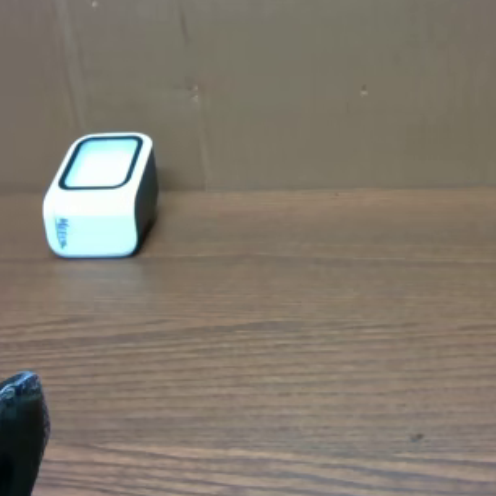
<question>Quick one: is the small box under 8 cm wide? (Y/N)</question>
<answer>N</answer>
